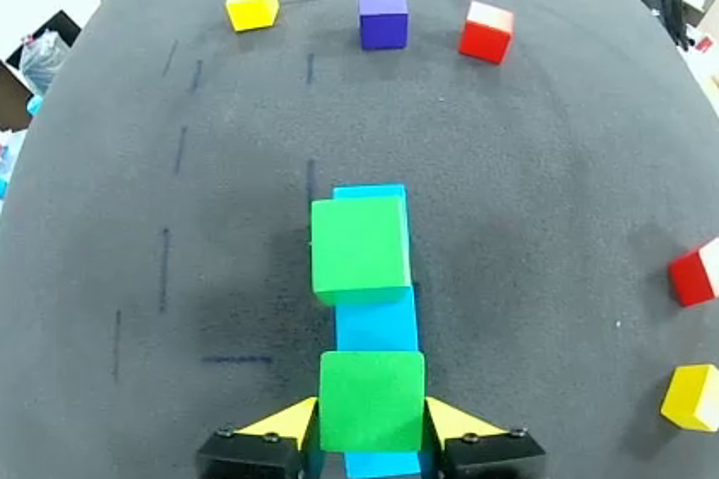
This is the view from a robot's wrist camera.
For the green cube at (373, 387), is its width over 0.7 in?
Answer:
Yes.
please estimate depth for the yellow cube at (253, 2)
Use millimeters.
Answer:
Approx. 196 mm.
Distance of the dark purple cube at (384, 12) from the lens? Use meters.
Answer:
Approx. 0.180 m.
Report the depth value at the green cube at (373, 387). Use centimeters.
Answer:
Approx. 9.2 cm.
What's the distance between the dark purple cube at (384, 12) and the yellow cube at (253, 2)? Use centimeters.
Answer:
Approx. 9.9 cm.
